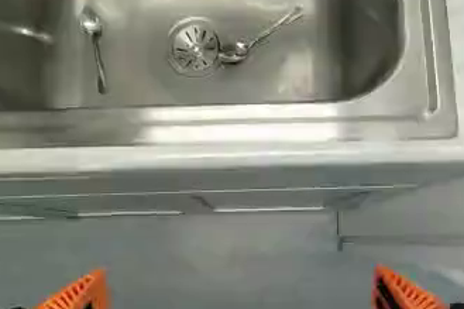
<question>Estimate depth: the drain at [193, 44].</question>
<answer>Approximately 23.6 inches.</answer>
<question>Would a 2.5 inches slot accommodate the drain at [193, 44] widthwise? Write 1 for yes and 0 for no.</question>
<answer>0</answer>
